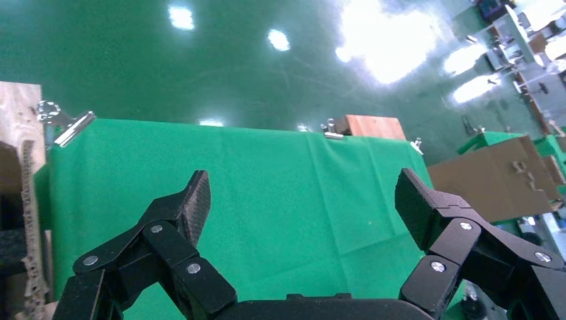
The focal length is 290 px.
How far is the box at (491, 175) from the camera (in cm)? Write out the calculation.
Real size ≈ 40.2 cm
Edge pixels: (483, 148), (506, 219)
Size in pixels = sqrt((506 - 483)^2 + (219 - 148)^2) = 75 px
Depth = focal length * real size / size in pixels = 290 * 40.2 / 75 = 155.4 cm
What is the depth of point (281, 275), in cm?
61.6
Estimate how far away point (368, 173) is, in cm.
89.5
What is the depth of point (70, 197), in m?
0.418
